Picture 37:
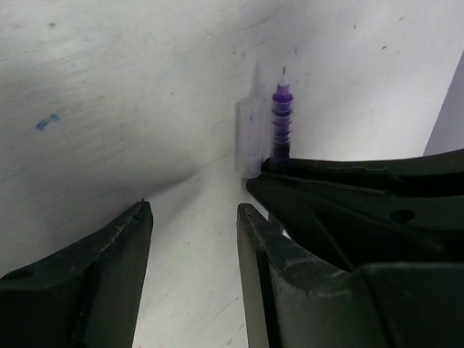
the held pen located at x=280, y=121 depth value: 0.163 m.
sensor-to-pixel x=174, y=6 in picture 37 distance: 0.115 m.
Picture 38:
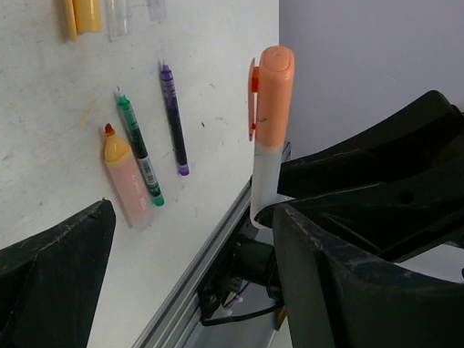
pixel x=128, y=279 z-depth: 0.318 m.
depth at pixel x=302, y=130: 0.714 m.
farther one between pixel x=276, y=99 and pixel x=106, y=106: Pixel x=106, y=106.
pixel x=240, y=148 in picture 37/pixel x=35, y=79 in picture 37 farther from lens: Pixel x=240, y=148 in picture 37.
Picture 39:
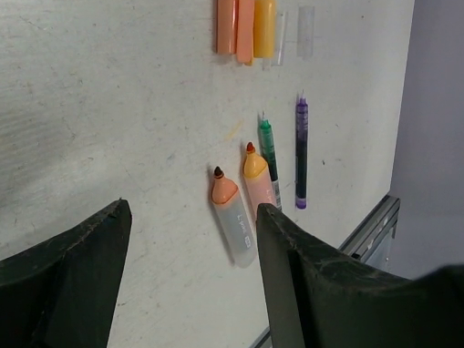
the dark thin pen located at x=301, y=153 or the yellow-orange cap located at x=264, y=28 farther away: The dark thin pen.
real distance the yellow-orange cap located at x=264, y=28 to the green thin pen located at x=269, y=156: 0.104 m.
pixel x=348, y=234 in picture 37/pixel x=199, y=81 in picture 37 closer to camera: Pixel x=199, y=81 in picture 37.
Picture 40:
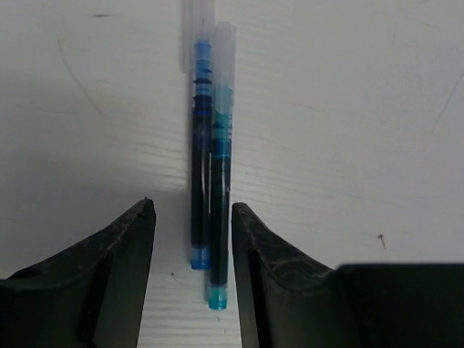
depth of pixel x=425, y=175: 0.227 m.
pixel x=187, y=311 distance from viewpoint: 0.181 m.
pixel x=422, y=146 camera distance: 0.225 m.
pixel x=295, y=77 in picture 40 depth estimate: 0.197 m.
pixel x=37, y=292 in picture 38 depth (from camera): 0.082 m.
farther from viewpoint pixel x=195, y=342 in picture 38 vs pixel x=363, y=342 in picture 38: Pixel x=195, y=342 in picture 38.
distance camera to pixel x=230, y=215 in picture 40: 0.183 m.
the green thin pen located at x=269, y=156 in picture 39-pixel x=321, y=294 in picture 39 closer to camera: Pixel x=321, y=294 in picture 39.
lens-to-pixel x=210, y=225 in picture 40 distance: 0.178 m.
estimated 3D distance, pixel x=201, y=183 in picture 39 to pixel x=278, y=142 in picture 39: 0.099 m.
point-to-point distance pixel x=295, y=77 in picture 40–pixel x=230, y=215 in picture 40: 0.083 m.
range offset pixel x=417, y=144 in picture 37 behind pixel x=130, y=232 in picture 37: 0.309 m.
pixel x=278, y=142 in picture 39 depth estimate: 0.322 m.
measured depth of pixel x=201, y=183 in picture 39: 0.253 m.
